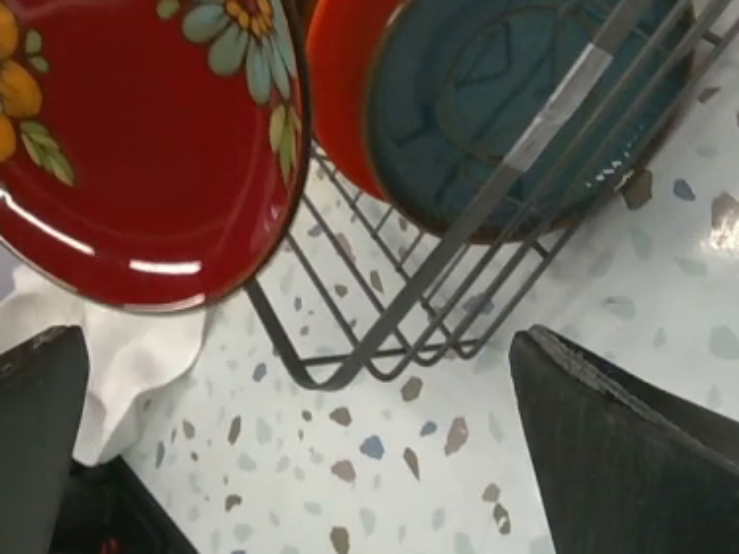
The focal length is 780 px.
approach-axis distance from the gripper tips to the plate at <123, 138> (cm) = 9.4
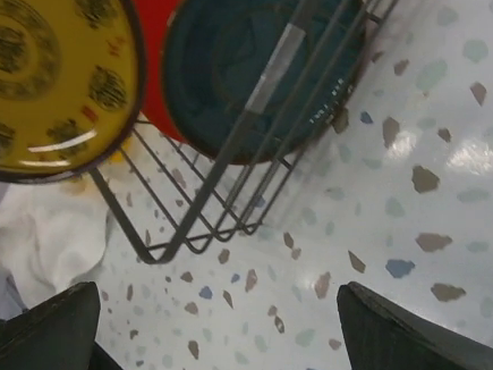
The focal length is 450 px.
approach-axis distance from the gripper tips to the teal plate at <228, 24> (cm) = 17.9
